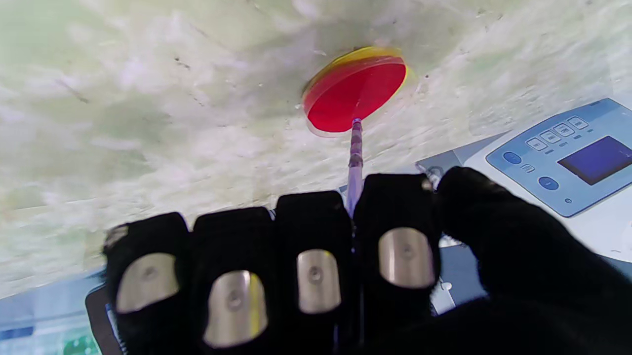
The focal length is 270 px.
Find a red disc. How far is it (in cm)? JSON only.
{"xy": [356, 88], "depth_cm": 18.5}
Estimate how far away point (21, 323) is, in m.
0.504
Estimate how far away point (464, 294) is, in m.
0.443
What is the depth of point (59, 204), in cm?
21.3
